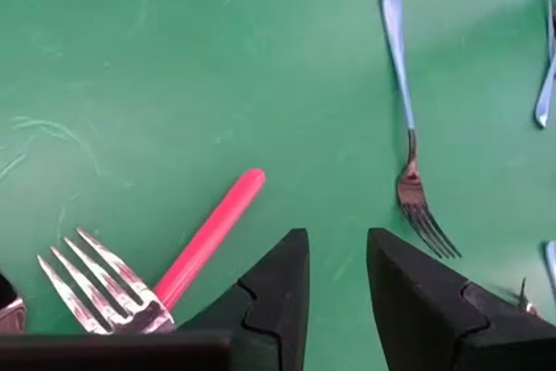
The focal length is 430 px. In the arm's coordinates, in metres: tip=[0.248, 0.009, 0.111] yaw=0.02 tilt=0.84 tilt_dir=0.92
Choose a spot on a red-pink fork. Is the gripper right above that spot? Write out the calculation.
Red-pink fork: at (209, 243)
Spot straight below the gripper: (194, 267)
Gap right in the image ≈ 0.006 m
Gap up in the image ≈ 0.011 m
Image right, in the arm's axes = (cos(yaw), sin(yaw)) = (cos(0.02), sin(0.02)) = (1.000, 0.020)
Image up, in the arm's axes = (-sin(yaw), cos(yaw)) = (-0.020, 1.000)
Move = gap right · image right + gap up · image up = 0.006 · (1.000, 0.020) + 0.011 · (-0.020, 1.000) = (0.006, 0.011) m
Target = tip + move = (0.248, 0.009) + (0.006, 0.011) = (0.254, 0.020) m
Distance to move = √(0.006² + 0.011²) = 0.013 m
Lined up (within 0.02 m)? 0.013 < 0.02, so yes
